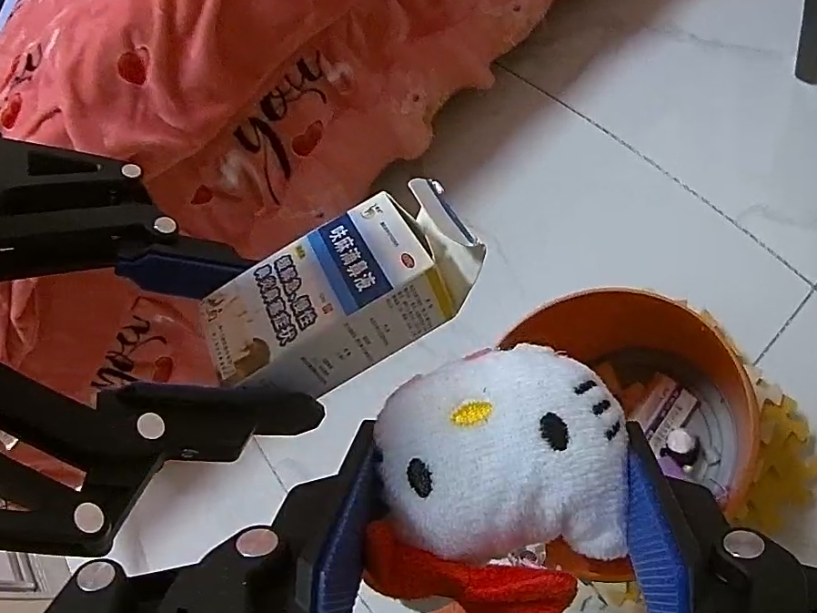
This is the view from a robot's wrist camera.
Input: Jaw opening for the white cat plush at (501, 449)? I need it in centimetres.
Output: ~4.5 centimeters
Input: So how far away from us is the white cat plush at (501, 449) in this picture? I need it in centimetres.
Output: ~9.5 centimeters
